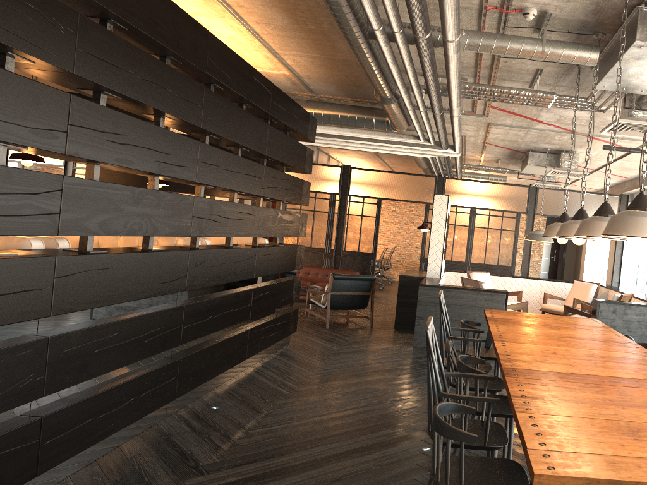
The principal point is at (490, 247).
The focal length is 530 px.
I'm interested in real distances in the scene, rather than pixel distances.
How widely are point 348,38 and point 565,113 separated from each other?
3.30m

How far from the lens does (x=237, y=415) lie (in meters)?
3.89

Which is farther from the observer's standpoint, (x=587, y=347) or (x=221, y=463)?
(x=587, y=347)

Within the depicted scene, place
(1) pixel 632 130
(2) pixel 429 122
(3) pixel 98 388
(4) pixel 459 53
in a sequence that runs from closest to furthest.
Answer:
(3) pixel 98 388, (4) pixel 459 53, (1) pixel 632 130, (2) pixel 429 122

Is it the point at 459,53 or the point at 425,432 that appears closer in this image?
the point at 459,53

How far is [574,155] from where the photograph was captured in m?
8.71

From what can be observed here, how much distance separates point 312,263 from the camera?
12.0 meters

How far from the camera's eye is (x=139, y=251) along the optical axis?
3.24 metres

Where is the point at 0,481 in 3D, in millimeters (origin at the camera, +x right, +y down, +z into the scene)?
(-2145, 1026, 2305)

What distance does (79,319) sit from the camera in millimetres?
2768

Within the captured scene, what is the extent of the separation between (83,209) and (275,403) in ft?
7.15

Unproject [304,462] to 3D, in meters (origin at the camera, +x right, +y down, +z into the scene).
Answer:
(-1.14, 1.33, 3.24)

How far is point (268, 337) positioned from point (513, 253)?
7340 mm

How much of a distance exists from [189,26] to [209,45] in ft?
0.92

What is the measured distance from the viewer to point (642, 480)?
1.61m

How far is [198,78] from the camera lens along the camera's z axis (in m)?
3.87

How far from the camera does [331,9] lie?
323 cm

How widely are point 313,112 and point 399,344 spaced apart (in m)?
3.15

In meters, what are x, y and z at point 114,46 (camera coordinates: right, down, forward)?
(-1.97, -1.05, 2.74)

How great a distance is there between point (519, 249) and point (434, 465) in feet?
45.3

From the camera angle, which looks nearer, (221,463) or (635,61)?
(221,463)

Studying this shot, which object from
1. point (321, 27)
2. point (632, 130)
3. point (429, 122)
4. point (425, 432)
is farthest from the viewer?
point (429, 122)

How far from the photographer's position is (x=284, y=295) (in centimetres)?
583
